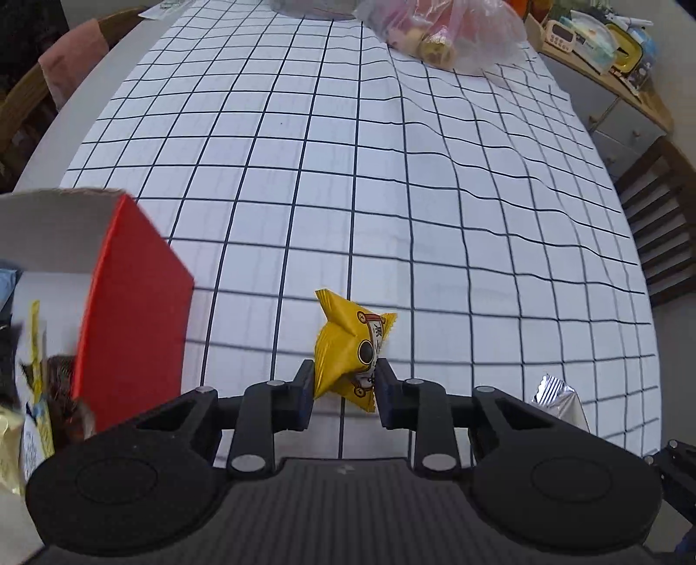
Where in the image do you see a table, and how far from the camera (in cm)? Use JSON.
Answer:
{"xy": [391, 173], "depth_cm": 27.0}

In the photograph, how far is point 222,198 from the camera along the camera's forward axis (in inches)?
9.58

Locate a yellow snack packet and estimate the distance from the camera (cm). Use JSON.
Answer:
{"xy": [348, 343], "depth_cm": 13.3}

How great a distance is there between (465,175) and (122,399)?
31.4 centimetres

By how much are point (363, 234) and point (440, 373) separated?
11.7cm

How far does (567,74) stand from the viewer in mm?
464

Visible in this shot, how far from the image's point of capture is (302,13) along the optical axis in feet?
1.210

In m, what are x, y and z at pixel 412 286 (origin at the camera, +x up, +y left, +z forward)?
(0.002, -0.050, 0.235)

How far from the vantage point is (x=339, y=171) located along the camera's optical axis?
265 millimetres

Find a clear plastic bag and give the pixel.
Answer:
[443,34]

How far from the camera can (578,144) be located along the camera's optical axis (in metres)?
0.343

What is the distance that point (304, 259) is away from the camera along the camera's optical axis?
0.233m

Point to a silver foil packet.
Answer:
(556, 399)

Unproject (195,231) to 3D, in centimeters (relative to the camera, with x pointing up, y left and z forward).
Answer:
(4.4, 11.5, 23.1)

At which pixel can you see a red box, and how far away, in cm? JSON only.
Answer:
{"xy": [134, 313], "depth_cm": 13.2}

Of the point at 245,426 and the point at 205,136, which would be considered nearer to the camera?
the point at 245,426

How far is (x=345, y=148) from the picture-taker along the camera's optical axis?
0.275 m

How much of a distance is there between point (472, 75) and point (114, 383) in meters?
0.500

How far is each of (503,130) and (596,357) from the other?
0.889 feet

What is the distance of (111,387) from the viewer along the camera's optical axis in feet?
0.360

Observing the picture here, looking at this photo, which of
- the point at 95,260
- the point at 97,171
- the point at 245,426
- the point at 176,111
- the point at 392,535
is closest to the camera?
the point at 392,535

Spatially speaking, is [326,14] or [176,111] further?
[326,14]
